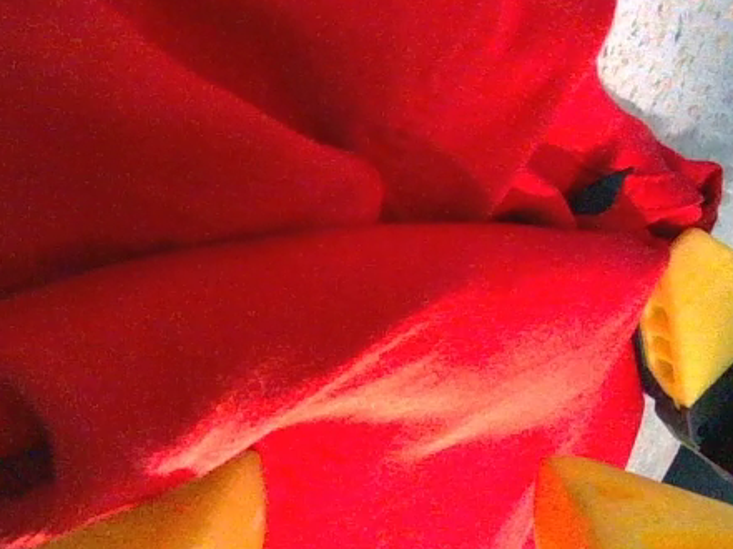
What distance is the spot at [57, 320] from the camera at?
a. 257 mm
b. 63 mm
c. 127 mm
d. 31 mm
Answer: b
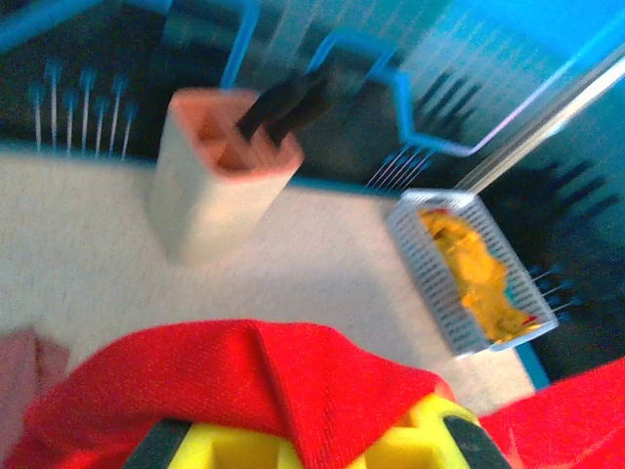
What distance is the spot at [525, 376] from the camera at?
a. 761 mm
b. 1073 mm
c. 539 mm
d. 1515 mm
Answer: a
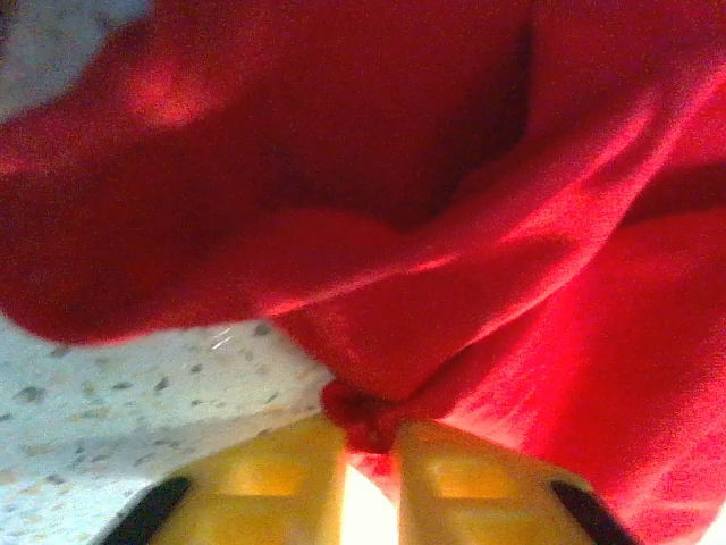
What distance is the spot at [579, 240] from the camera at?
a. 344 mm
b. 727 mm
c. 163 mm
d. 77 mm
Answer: d
